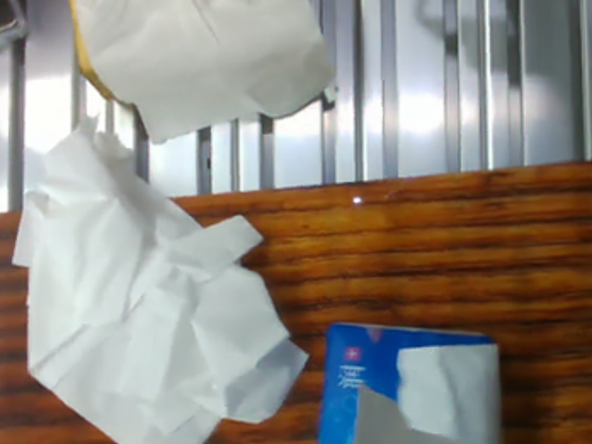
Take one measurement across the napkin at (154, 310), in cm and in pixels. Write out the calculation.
Actual size ≈ 20.0 cm
Edge pixels: (24, 206), (277, 408)
Size in pixels = √((277 − 24)² + (408 − 206)²) = 324 px
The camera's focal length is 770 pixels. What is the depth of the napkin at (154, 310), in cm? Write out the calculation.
Distance = focal length × actual size / size in pixels = 770 × 20.0 / 324 = 47.5 cm
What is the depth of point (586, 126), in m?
0.485
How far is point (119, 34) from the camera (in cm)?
43.3
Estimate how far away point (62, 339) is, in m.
0.471
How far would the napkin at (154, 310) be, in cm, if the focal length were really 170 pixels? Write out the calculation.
Distance = focal length × actual size / size in pixels = 170 × 20.0 / 324 = 10.5 cm
